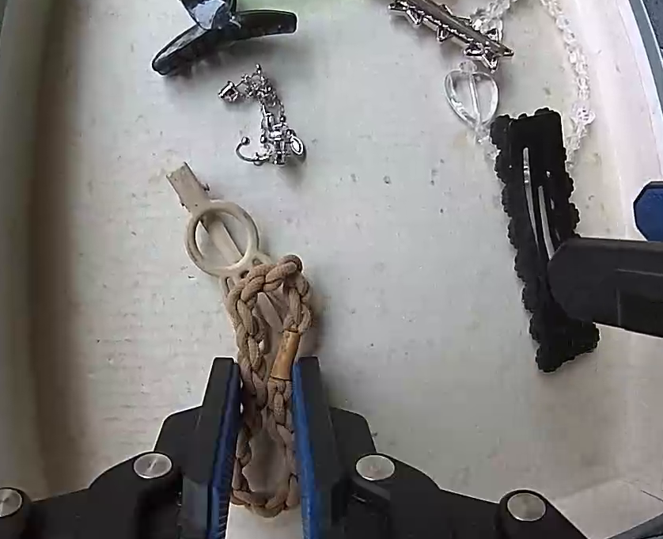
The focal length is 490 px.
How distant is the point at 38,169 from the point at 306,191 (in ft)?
0.271

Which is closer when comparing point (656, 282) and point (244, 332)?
point (656, 282)

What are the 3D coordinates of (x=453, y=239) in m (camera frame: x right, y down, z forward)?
(0.037, -0.009, 0.145)

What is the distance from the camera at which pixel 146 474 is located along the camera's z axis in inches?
2.93

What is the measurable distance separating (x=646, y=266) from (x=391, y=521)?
0.222ft

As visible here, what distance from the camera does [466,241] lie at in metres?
0.146

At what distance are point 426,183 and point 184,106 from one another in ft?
0.249

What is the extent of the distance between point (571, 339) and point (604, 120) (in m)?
0.083

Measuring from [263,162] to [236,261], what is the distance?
2.9cm

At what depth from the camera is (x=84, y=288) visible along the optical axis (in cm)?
12.8

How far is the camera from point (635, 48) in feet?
0.454

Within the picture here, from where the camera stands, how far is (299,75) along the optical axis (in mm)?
140

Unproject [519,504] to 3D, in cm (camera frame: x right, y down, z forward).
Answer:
(3.3, 3.9, 7.1)

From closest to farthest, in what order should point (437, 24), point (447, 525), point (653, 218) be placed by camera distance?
point (447, 525) → point (653, 218) → point (437, 24)

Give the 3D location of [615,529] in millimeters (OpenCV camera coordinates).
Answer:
(95, 84, 122)

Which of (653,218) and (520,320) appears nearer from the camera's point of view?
(653,218)

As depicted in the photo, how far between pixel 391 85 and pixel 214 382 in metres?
0.102

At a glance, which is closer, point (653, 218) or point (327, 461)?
point (327, 461)

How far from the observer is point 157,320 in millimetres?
131

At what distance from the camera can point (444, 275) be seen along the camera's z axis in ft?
0.473

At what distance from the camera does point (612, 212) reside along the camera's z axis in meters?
0.157

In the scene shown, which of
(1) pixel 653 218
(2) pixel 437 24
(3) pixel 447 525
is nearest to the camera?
(3) pixel 447 525

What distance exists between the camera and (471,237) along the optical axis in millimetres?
146
